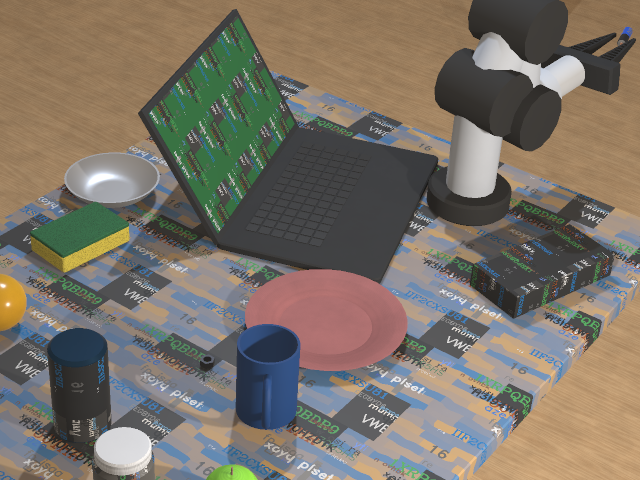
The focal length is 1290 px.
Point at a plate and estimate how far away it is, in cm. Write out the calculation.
Position in the image: (332, 317)
Edge pixels: (245, 320), (407, 320)
Size in pixels = 407 - 245 = 162 px
Actual size ~ 20.9 cm
Depth = focal length * actual size / size in pixels = 1290 * 20.9 / 162 = 166.4 cm
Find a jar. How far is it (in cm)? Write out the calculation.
Position in the image: (123, 456)
Edge pixels: (94, 453), (152, 453)
Size in pixels = 152 - 94 = 58 px
Actual size ~ 5.8 cm
Depth = focal length * actual size / size in pixels = 1290 * 5.8 / 58 = 129.0 cm
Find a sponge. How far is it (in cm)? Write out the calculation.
Position in the image: (79, 236)
Edge pixels: (40, 255), (120, 218)
Size in pixels = sqrt((120 - 40)**2 + (255 - 218)**2) = 88 px
Actual size ~ 12.1 cm
Depth = focal length * actual size / size in pixels = 1290 * 12.1 / 88 = 177.4 cm
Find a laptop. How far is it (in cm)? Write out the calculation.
Position in the image: (278, 166)
Edge pixels: (166, 83), (394, 251)
Size in pixels = sqrt((394 - 166)**2 + (251 - 83)**2) = 283 px
Actual size ~ 39.4 cm
Depth = focal length * actual size / size in pixels = 1290 * 39.4 / 283 = 179.6 cm
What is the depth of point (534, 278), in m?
1.721
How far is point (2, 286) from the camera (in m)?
1.597
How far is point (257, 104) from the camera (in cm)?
197.3
